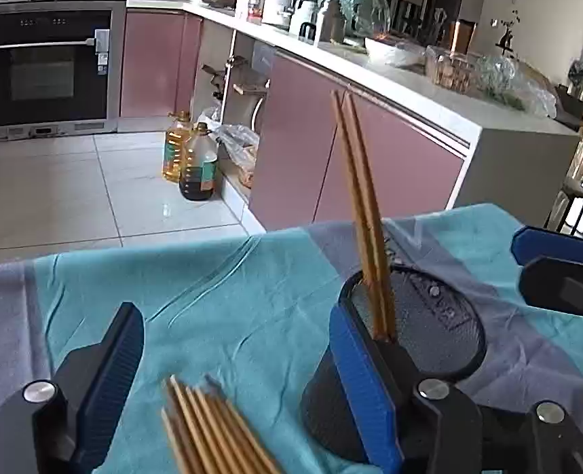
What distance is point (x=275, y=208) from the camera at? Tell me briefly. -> The range from the camera to point (x=275, y=208) is 1.48 meters.
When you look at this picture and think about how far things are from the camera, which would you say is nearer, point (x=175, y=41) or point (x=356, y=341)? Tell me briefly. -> Comparing point (x=175, y=41) and point (x=356, y=341), the smaller distance from the camera belongs to point (x=356, y=341).
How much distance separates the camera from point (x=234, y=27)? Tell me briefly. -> The camera is separated from point (x=234, y=27) by 1.50 meters.
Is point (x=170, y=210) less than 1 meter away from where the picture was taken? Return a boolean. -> false
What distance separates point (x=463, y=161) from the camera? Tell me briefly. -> Point (x=463, y=161) has a depth from the camera of 0.76 meters.
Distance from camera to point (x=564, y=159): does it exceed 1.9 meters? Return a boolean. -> false
